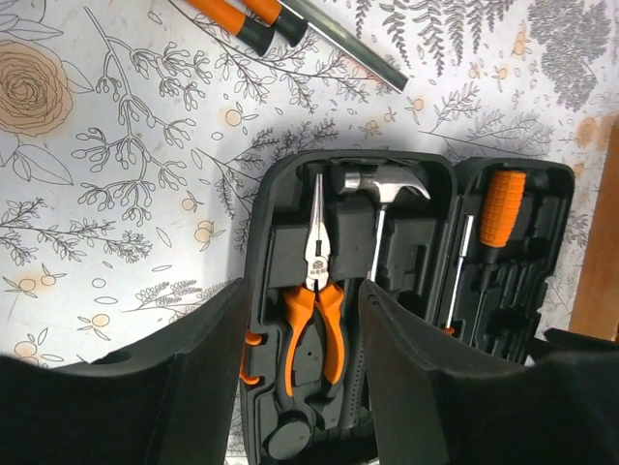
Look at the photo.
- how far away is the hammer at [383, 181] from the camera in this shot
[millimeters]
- 231 mm
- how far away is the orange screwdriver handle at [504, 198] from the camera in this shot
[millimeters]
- 290 mm
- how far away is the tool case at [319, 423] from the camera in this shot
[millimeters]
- 288 mm
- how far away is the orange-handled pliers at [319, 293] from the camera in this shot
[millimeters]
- 239 mm
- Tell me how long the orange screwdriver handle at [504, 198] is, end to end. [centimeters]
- 6.1 cm
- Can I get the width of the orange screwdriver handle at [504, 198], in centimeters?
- 2.8 cm
